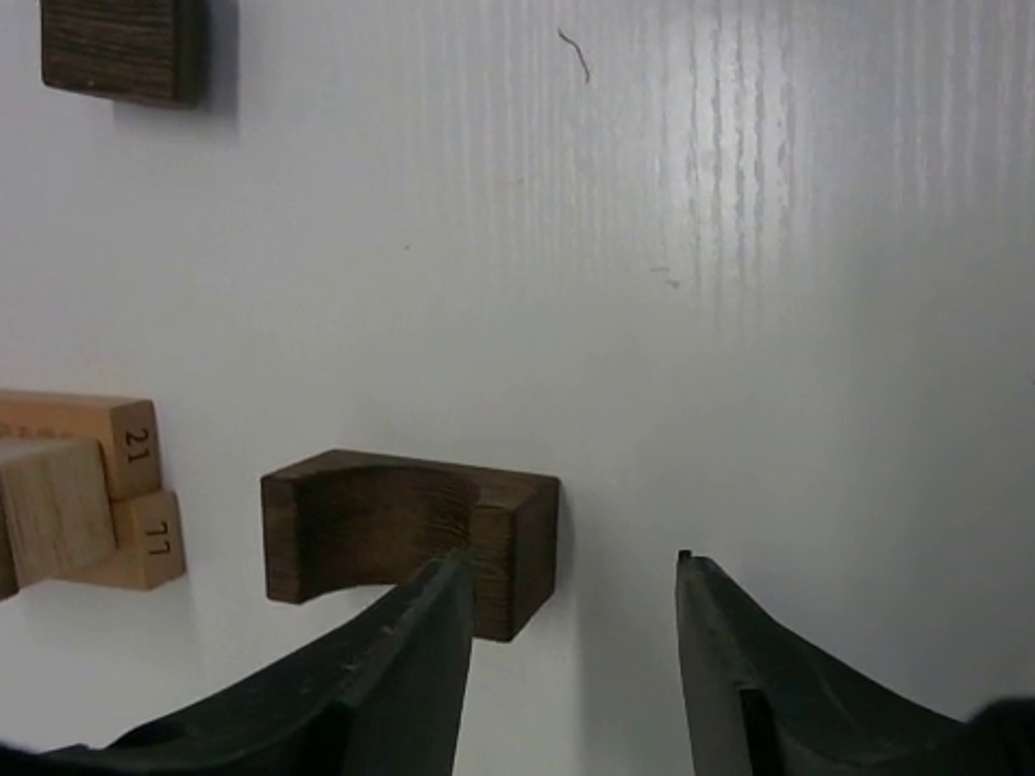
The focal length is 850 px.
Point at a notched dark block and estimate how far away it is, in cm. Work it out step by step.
Location: (409, 533)
Opposite edges: (264, 524), (555, 563)
Apparent size = √((555 - 264)² + (563 - 524)²) = 294 px
Real size ≈ 6.5 cm
Depth = focal length · real size / apparent size = 850 · 6.5 / 294 = 18.8 cm
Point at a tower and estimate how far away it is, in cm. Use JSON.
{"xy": [31, 494], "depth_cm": 19.3}
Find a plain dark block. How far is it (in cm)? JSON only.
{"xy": [118, 22], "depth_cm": 18.1}
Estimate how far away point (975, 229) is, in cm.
16.2
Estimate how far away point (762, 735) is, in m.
0.078
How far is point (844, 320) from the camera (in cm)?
17.3
